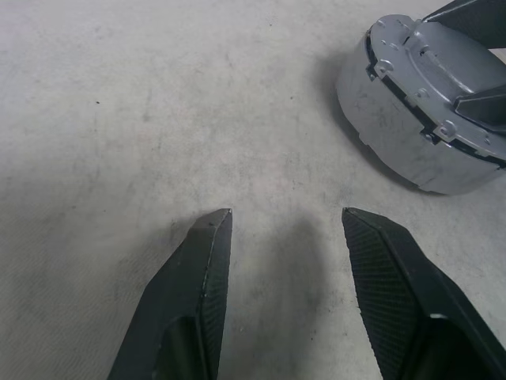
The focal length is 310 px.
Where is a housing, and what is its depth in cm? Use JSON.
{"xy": [412, 118], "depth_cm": 11.6}
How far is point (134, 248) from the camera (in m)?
0.10
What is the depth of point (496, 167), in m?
0.12
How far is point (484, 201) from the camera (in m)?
0.16
